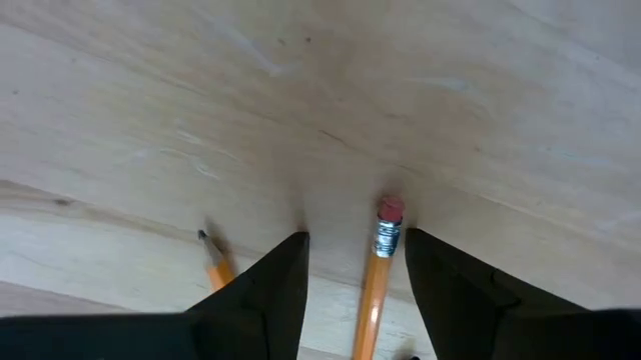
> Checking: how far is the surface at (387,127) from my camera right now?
86 millimeters
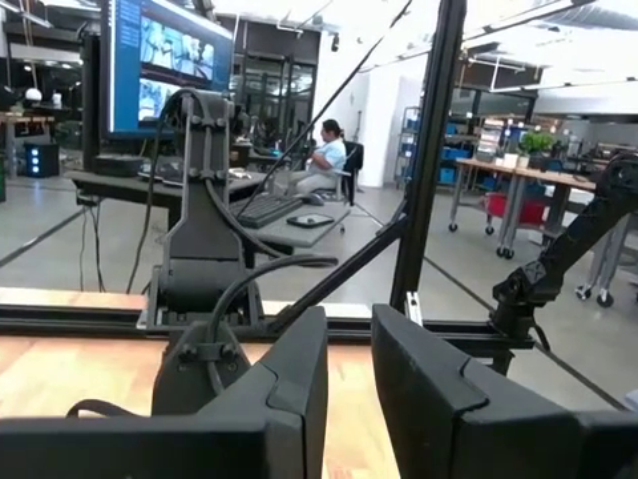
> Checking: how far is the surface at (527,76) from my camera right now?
5549 millimeters
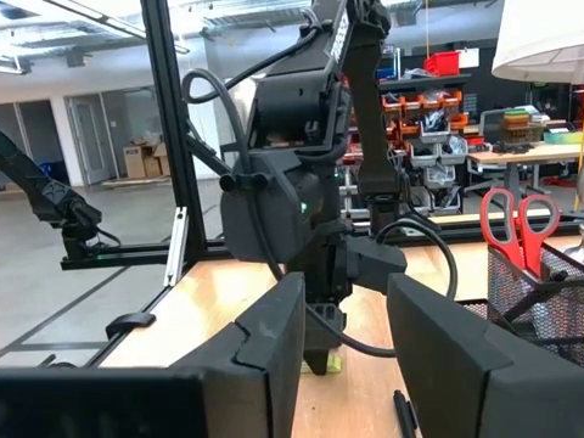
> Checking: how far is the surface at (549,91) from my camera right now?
3365 millimeters
